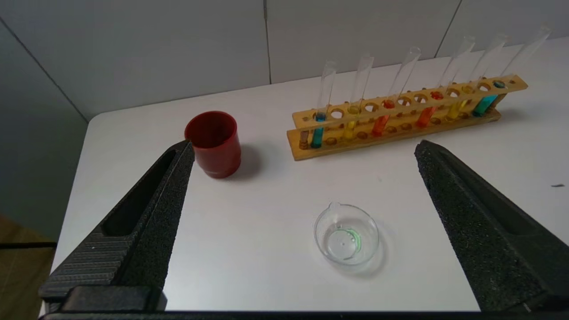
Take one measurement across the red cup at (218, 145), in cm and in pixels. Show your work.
Physical size ≈ 11.1 cm
Edge pixels: (202, 113), (232, 174)
Apparent size = sqrt((232 - 202)^2 + (174 - 113)^2) = 68 px
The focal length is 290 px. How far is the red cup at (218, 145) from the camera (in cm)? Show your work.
Distance from the camera = focal length * physical size / apparent size = 290 * 11.1 / 68 = 47.3 cm
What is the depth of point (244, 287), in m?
0.389
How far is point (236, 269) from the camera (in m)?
0.403
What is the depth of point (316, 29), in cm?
55.8
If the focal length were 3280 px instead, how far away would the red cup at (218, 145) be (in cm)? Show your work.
Distance from the camera = focal length * physical size / apparent size = 3280 * 11.1 / 68 = 535.4 cm
